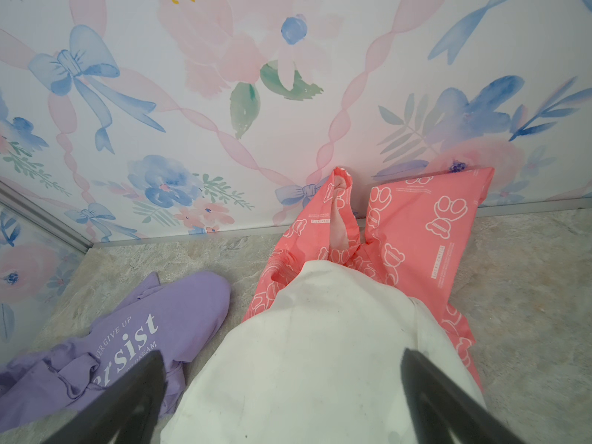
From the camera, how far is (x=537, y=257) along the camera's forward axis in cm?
40.2

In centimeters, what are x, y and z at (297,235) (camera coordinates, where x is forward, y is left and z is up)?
(45.5, 0.0, -2.4)

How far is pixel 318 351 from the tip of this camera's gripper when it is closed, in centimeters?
17.3

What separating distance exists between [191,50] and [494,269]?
53.8 centimetres

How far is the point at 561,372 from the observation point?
1.059 ft

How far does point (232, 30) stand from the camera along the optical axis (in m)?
0.303

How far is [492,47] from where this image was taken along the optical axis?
0.302 metres

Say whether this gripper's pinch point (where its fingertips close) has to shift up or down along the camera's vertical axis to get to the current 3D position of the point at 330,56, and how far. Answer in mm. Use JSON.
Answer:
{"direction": "up", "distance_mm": 248}

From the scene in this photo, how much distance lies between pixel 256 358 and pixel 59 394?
436 mm

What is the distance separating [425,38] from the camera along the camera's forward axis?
29.9 centimetres

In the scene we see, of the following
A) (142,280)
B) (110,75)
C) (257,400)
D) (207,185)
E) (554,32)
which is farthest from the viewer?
(142,280)

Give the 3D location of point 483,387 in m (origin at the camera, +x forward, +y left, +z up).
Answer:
(0.330, -0.240, -0.199)

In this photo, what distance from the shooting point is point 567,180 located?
435 mm

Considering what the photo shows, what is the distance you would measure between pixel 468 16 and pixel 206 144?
0.386 metres

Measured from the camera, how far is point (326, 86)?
346 millimetres

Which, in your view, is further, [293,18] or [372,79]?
[372,79]

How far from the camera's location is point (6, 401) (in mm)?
456

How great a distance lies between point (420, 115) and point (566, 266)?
30.2cm

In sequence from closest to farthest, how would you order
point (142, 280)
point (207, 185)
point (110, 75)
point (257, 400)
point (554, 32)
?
point (257, 400), point (554, 32), point (110, 75), point (207, 185), point (142, 280)

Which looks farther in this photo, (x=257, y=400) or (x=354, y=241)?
(x=354, y=241)

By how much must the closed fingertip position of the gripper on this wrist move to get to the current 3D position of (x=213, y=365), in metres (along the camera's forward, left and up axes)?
(0.152, 0.078, -0.084)

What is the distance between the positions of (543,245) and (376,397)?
1.239ft

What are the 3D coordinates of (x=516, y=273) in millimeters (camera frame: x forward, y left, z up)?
(396, -336, -74)

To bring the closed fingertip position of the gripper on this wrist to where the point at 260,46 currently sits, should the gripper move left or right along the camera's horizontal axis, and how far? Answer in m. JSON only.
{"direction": "left", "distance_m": 0.040}

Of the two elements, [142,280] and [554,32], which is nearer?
[554,32]

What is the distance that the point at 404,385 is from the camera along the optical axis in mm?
96

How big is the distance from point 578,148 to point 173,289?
70.8 cm
